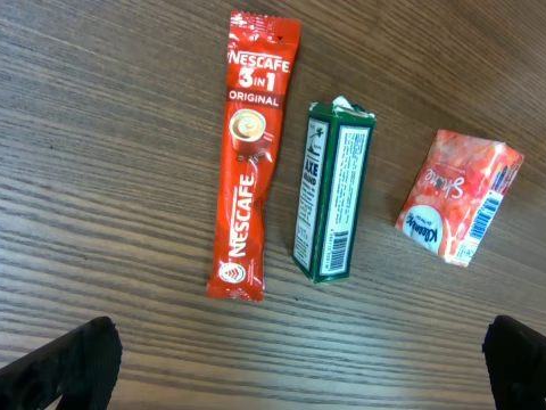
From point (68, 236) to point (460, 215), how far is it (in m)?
0.212

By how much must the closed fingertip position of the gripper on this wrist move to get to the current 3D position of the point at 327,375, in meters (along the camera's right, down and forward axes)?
(0.035, 0.099, 0.189)

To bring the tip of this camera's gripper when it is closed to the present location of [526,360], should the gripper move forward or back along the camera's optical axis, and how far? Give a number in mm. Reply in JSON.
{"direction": "back", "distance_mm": 21}

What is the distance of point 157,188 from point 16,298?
92 millimetres

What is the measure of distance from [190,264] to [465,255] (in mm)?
162

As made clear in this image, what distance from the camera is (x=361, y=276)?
0.260 m

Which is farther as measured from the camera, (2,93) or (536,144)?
(536,144)

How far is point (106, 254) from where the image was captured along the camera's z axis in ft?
0.675

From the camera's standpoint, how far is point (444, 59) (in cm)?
22.2

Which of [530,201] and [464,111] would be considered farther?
[530,201]

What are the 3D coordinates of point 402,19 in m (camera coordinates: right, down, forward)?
(0.074, -0.107, 0.206)

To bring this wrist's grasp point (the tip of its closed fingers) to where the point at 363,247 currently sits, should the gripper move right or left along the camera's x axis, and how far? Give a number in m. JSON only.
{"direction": "right", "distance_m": 0.056}

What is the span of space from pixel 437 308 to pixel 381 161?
0.146 metres

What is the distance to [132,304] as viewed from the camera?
0.720 ft

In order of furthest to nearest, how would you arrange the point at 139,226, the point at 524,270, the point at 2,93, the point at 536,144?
the point at 524,270 > the point at 536,144 > the point at 139,226 > the point at 2,93

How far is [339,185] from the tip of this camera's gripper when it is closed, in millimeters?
110

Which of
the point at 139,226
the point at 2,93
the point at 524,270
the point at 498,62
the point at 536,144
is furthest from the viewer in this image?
the point at 524,270

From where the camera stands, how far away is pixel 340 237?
0.667 feet

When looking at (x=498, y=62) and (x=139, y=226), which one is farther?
(x=498, y=62)

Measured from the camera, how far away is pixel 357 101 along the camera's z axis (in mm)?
215

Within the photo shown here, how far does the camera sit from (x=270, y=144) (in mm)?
198

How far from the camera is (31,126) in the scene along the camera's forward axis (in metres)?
0.177

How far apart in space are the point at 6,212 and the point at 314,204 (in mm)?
150

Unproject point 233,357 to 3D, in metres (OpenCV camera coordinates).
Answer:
(-0.026, 0.103, 0.252)

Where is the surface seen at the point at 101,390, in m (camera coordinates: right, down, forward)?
(-0.041, 0.044, 0.091)

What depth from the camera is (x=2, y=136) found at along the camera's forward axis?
0.175 meters

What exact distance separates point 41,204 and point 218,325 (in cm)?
12.2
